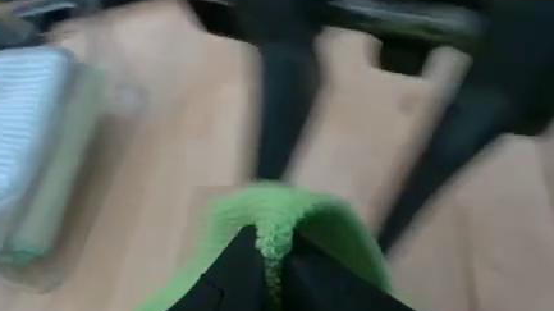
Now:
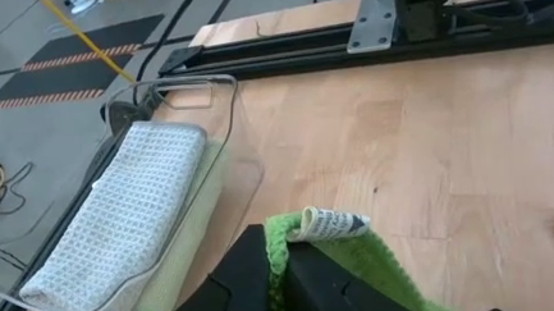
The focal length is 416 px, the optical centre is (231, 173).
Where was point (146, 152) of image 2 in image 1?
[10, 83]
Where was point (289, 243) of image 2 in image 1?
on the gripper
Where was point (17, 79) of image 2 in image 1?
out of view
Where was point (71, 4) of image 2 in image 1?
out of view
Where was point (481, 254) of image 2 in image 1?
[342, 141]
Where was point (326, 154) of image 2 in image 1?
[206, 69]
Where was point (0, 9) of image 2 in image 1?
out of view
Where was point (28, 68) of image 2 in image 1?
out of view
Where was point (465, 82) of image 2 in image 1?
out of view
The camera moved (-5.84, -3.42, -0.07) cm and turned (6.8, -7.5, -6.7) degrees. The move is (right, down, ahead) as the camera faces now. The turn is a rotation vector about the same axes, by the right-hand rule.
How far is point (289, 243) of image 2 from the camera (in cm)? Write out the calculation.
Match in image 1: it moves with the camera, so can't triangulate
Depth ≈ 9.2 cm
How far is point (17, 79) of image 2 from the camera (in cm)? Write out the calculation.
Match in image 1: out of view, so can't triangulate
Depth ≈ 352.2 cm
